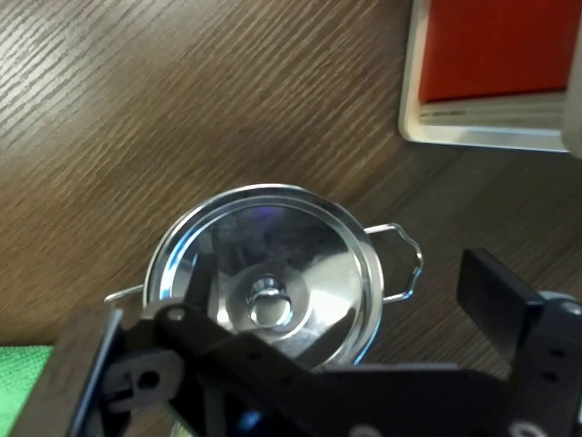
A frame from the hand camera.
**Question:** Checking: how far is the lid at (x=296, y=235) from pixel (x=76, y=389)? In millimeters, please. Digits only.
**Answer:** 115

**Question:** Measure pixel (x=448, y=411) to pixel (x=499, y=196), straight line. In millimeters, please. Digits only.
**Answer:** 169

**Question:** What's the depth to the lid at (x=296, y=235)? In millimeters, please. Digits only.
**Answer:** 186

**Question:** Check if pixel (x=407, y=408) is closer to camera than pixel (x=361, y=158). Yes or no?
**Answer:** yes

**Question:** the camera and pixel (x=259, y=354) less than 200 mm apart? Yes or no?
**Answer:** yes

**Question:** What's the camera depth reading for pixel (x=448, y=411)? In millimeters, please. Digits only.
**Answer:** 90

